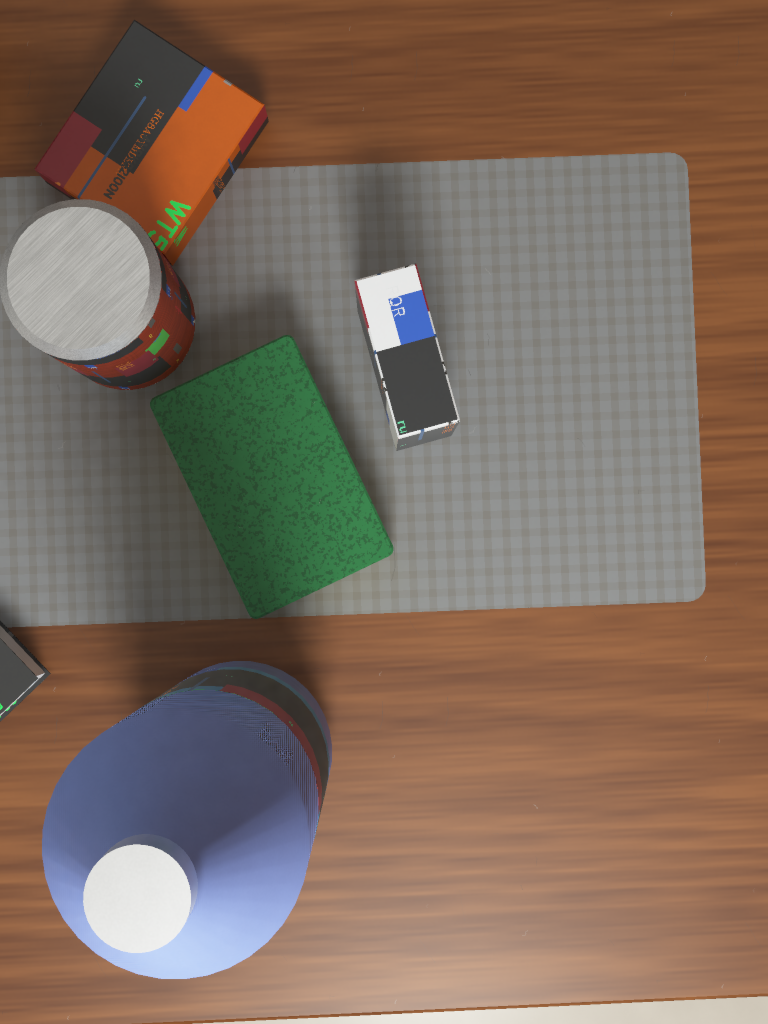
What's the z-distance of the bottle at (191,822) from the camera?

approx. 18.0 in

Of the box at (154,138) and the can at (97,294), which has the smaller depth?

the can

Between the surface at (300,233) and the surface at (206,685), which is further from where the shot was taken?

the surface at (300,233)

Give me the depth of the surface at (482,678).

approx. 29.0 in

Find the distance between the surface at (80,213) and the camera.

approx. 24.4 in

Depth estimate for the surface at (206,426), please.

approx. 27.6 in

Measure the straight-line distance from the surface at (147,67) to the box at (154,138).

approx. 1.3 in

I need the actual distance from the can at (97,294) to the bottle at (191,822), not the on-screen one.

approx. 9.8 in

